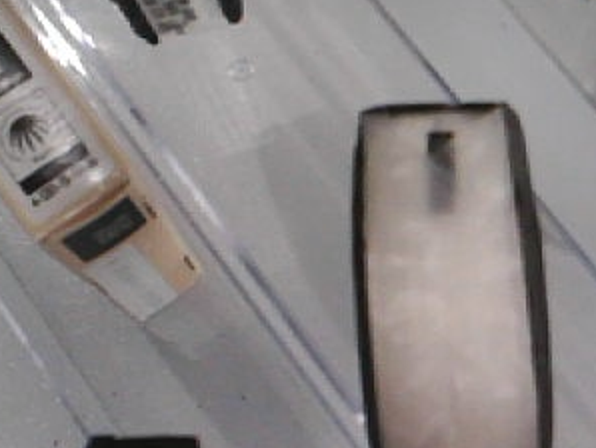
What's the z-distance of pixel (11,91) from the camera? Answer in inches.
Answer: Approx. 8.4 in
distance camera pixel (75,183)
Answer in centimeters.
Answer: Approx. 20.8 cm
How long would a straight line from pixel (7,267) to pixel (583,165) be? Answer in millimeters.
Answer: Approx. 172 mm
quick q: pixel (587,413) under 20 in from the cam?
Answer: Yes
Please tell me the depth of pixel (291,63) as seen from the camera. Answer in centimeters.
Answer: Approx. 30.7 cm
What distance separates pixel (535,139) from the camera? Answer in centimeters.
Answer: Approx. 29.5 cm
